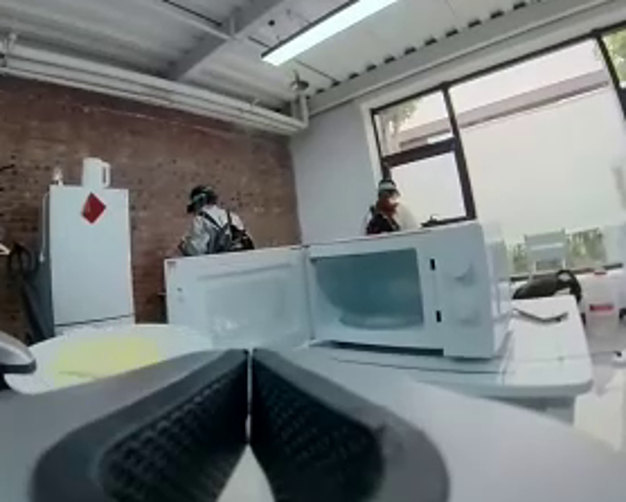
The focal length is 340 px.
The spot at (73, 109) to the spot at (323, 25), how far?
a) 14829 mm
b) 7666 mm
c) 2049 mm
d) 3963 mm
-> c
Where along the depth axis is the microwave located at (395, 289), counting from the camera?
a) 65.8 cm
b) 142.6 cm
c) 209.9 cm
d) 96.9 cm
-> d
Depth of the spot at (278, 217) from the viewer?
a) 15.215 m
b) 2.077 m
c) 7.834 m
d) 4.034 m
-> d
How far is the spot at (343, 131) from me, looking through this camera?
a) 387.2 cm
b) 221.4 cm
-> a
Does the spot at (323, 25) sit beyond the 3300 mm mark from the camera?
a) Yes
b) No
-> b
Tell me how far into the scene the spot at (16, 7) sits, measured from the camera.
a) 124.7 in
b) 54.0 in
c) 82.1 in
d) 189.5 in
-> b
